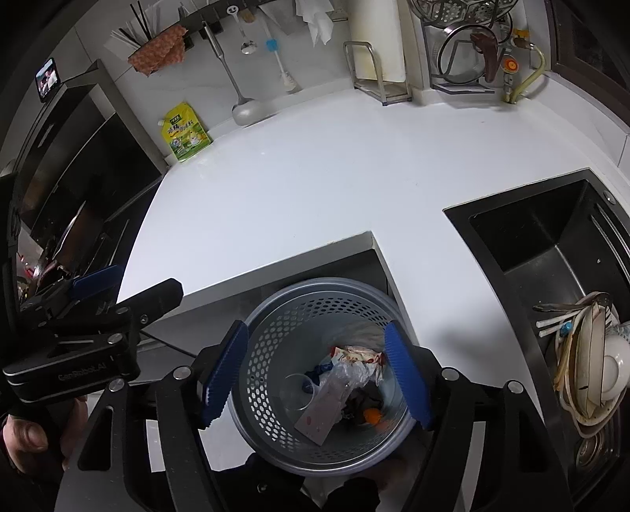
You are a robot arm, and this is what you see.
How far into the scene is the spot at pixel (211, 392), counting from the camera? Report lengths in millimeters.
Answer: Approximately 72 millimeters.
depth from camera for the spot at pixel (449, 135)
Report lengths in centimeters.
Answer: Close to 34.2 centimeters.
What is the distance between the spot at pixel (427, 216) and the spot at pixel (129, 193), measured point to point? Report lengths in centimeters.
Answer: About 88.5 centimeters, straight-line.
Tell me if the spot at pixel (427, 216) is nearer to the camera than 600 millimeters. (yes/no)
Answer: Yes
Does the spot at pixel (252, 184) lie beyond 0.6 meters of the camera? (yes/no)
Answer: No
